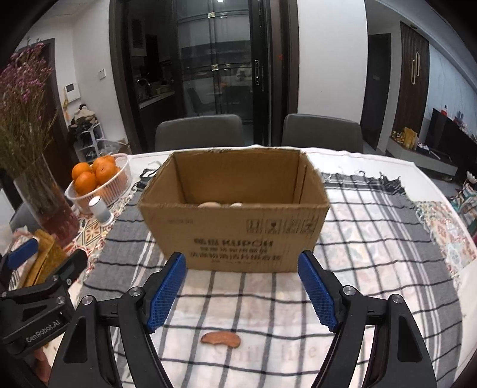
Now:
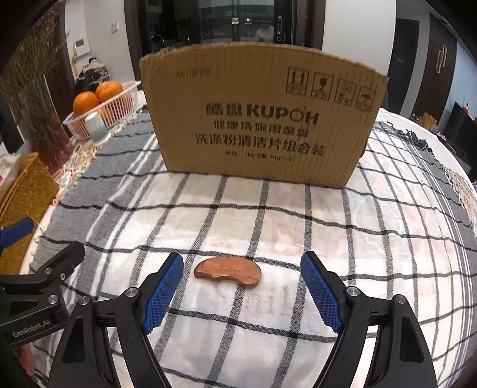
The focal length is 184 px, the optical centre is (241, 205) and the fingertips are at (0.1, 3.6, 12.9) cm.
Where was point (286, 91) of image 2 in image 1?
[247, 232]
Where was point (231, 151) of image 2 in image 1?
[215, 260]
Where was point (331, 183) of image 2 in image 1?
[292, 269]
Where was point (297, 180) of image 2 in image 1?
[266, 270]
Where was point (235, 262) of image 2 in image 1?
[224, 334]
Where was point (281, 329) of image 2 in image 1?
[256, 369]
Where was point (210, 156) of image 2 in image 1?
[201, 262]
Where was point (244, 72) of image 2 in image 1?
[216, 223]
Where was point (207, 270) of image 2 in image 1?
[208, 339]
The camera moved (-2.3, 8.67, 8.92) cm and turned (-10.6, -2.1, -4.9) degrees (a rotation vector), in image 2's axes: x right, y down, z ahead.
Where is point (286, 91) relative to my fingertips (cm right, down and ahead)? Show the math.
In image 1: (247, 232)
Lens distortion: too large to triangulate
Depth ≈ 12.8 cm
Right of the camera ≈ 3.7 cm
Down from the camera ≈ -9.4 cm
From the fingertips = (right, down, depth) - fingertips = (3.7, -9.4, 12.8) - (0.1, 3.6, 12.9) = (3.6, -13.0, -0.1) cm
Would the fingertips close on that exact spot? no
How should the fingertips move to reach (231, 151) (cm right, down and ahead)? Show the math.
In image 1: (215, 260)
Lens distortion: too large to triangulate
Depth ≈ 18.9 cm
Right of the camera ≈ -1.0 cm
Down from the camera ≈ -5.7 cm
From the fingertips = (right, down, depth) - fingertips = (-1.0, -5.7, 18.9) - (0.1, 3.6, 12.9) = (-1.1, -9.3, 6.0) cm
Would the fingertips close on that exact spot? no
